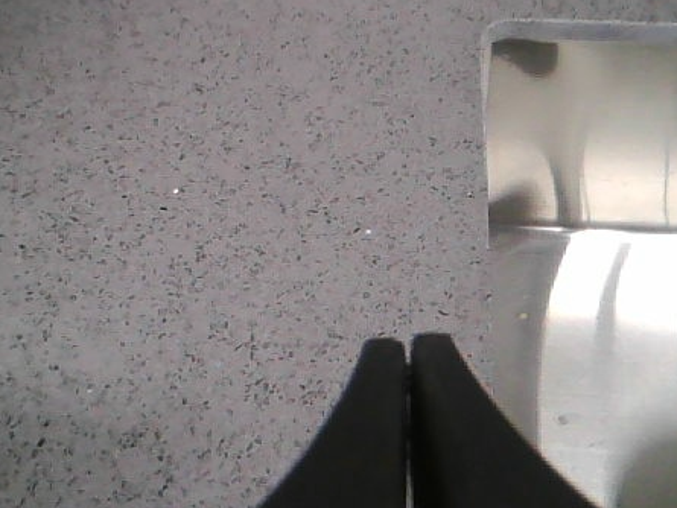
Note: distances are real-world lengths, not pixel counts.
**how far apart pixel (174, 385) and pixel (326, 498)**
about 24 centimeters

**Pixel (326, 498) vs pixel (601, 447): is the first one nearer the camera?**
yep

**is pixel (610, 175) closer than 30 centimeters to the camera**
nope

**what is distance of pixel (174, 385) to the camera**
about 31 centimeters

**which one closer to camera, pixel (487, 490) or pixel (308, 318)?**
pixel (487, 490)

**Find the depth of pixel (58, 158).**
about 36 centimeters

